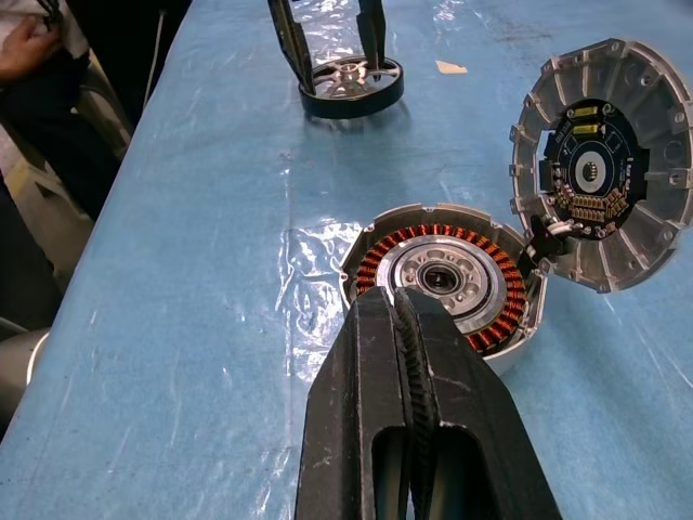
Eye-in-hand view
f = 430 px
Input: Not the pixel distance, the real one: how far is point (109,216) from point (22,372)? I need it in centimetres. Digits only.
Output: 12.8
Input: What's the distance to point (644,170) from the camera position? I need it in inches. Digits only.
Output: 5.6
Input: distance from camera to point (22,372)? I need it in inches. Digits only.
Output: 11.6
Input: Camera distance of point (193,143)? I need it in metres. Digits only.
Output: 0.324
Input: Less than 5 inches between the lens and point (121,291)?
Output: No
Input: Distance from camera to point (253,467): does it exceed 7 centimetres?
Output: Yes
